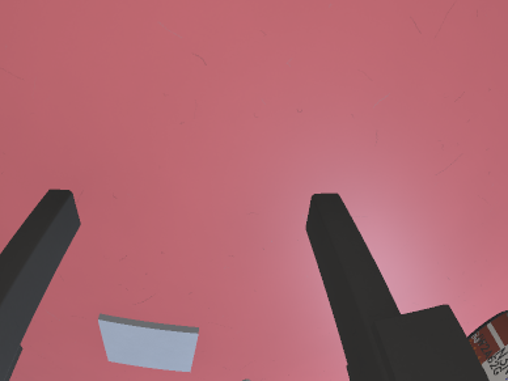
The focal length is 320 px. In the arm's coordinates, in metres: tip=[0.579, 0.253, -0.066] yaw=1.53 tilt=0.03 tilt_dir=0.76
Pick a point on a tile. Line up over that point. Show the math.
Tile: pixel (148, 343)
Spot straight below the gripper: (191, 189)
Error right in the picture ≈ -0.031 m
Error up in the picture ≈ -0.108 m
Picture right, in the arm's axes = (cos(yaw), sin(yaw)) = (cos(1.53), sin(1.53)) = (0.041, 0.999)
Picture up, in the arm's axes = (-sin(yaw), cos(yaw)) = (-0.999, 0.041)
Move = error right · picture right + error up · picture up = -0.031 · (0.041, 0.999) + (-0.108) · (-0.999, 0.041) = (0.107, -0.035) m
New position = tip + move = (0.579, 0.253) + (0.107, -0.035) = (0.686, 0.218) m
Length of the move = √(0.107² + (-0.035)²) = 0.113 m
Lined up already (within 0.02 m)? 0.113 ≥ 0.02, so no
